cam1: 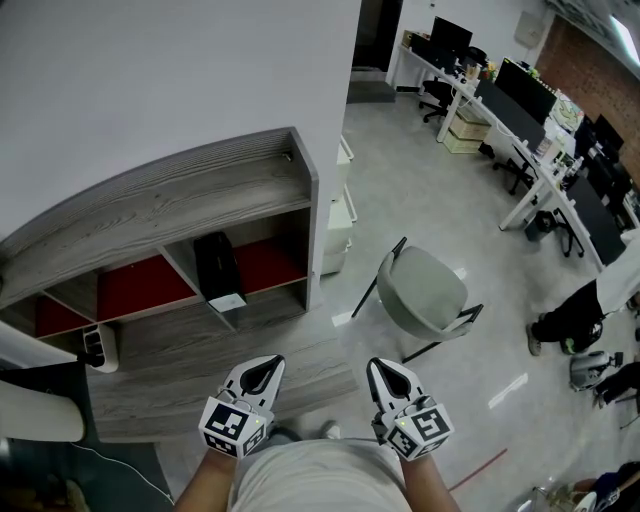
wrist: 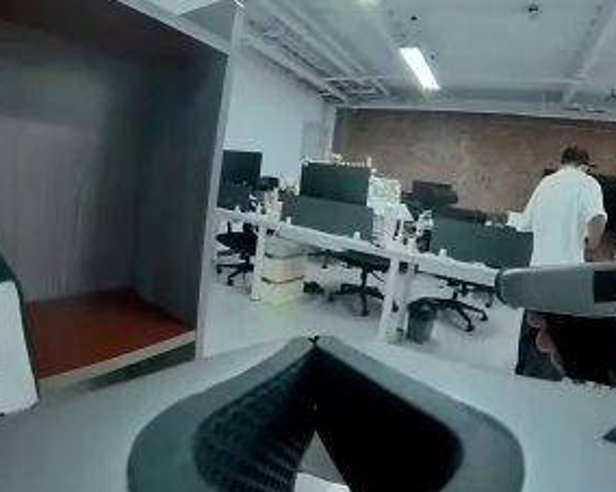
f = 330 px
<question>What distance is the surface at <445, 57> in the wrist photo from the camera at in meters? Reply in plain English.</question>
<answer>I'd say 3.4 metres.</answer>
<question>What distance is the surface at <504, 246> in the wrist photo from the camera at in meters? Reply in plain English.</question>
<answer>Looks like 1.9 metres.</answer>
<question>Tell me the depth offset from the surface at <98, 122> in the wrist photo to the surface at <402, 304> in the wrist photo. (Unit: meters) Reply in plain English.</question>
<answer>The gap is 2.5 metres.</answer>
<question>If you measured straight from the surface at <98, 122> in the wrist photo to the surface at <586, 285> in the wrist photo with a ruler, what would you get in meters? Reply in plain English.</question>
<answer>Around 0.4 metres.</answer>
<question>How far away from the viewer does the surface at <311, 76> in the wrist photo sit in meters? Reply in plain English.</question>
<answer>About 4.2 metres from the camera.</answer>
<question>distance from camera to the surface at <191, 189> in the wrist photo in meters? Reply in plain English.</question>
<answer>About 0.3 metres from the camera.</answer>
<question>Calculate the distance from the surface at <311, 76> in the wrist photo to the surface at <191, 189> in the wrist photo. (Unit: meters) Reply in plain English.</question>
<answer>About 4.5 metres, straight-line.</answer>
